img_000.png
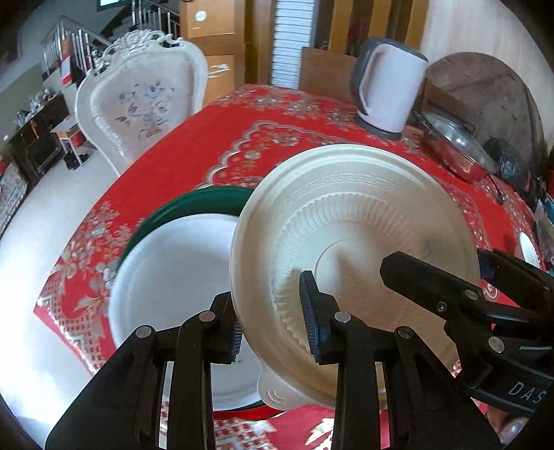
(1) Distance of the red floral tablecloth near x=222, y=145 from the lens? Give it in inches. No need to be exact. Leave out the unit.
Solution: 14
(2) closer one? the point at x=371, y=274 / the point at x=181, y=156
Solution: point at x=371, y=274
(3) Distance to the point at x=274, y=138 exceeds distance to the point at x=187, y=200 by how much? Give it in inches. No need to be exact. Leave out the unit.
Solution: 8
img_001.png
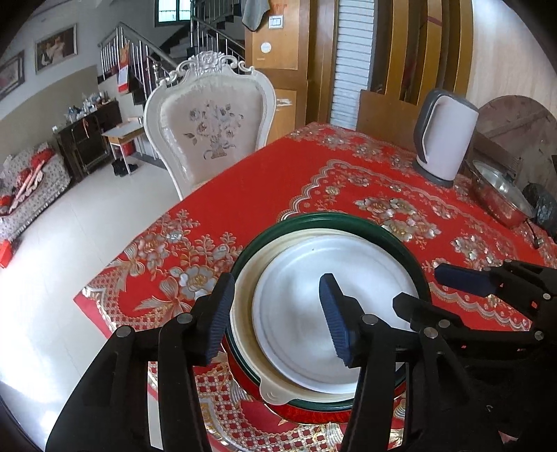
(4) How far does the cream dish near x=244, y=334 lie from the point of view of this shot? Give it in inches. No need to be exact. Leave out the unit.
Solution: 5
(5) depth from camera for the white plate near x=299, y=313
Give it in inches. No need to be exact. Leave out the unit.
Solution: 6
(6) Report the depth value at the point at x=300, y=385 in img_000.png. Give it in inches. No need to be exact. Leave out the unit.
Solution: 3
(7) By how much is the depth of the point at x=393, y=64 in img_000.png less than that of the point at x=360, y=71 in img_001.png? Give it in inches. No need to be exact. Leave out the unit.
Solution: 20
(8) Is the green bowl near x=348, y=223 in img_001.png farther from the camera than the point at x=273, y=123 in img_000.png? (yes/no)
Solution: no
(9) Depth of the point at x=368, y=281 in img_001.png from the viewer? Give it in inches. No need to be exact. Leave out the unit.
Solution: 7
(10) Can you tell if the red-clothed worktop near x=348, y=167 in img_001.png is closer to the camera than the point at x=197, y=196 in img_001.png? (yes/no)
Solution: no
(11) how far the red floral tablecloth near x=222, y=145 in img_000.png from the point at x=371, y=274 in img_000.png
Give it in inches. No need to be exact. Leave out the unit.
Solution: 13
